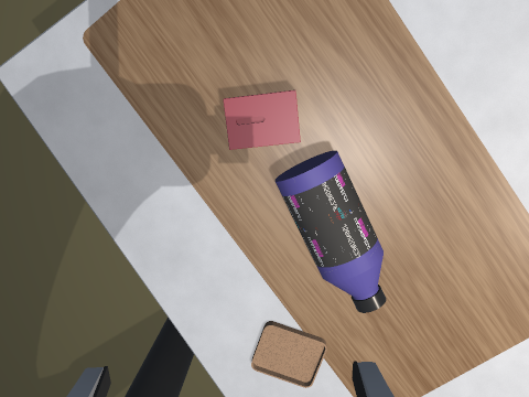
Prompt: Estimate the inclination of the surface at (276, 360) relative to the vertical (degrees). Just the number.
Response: 90

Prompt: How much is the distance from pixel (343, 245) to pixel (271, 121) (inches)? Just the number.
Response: 4.9

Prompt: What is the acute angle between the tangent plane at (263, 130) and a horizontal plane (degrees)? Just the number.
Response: 0

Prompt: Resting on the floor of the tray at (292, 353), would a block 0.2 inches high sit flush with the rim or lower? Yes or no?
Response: yes

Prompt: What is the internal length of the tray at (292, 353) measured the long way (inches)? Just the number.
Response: 2.6

